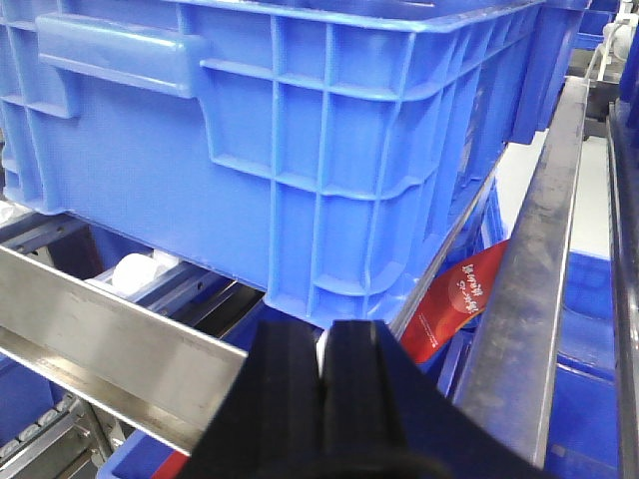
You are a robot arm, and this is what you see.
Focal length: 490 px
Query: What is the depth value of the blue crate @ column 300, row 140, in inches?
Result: 9.3 in
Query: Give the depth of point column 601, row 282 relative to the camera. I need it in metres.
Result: 1.218 m
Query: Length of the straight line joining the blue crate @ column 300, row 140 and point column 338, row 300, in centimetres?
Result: 9.1 cm
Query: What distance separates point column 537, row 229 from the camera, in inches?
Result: 14.5 in
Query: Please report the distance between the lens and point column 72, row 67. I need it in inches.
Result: 10.4 in
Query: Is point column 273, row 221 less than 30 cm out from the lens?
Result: yes
